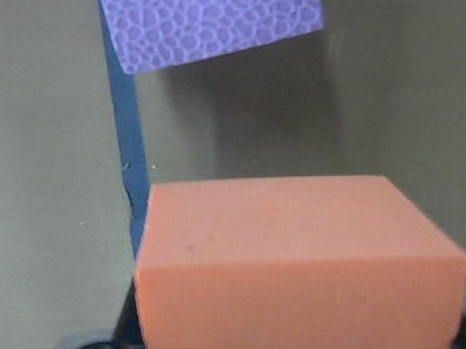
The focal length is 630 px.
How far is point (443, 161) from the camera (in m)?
0.25
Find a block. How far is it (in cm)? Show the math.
Location: (301, 298)
Endpoints: (140, 319), (459, 319)
Span in pixels = 459 − 140 = 319 px
Physical span ≈ 5.8 cm
Depth = focal length × physical span / span in pixels = 630 × 5.8 / 319 = 11.5 cm
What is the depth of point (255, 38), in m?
0.17
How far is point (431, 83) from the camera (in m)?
0.24
